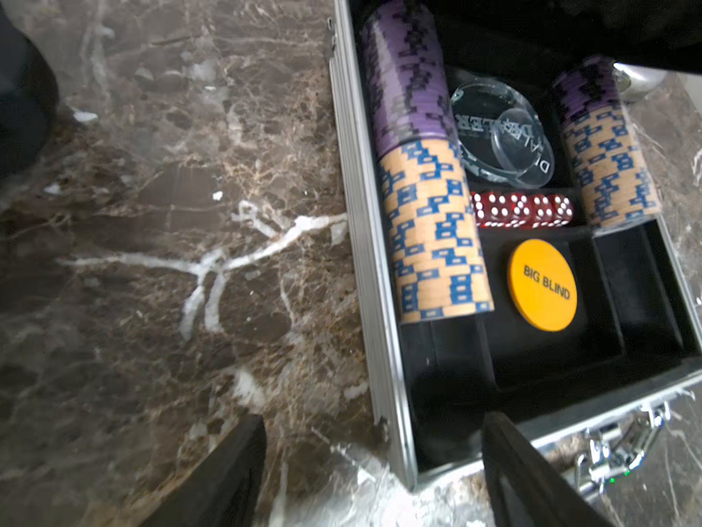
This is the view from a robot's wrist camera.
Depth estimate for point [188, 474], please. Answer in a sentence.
The camera's distance to point [188, 474] comes out to 11cm.
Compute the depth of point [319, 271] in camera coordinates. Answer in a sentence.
From the look of it, point [319, 271] is 14cm from the camera.
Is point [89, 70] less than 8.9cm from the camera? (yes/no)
No
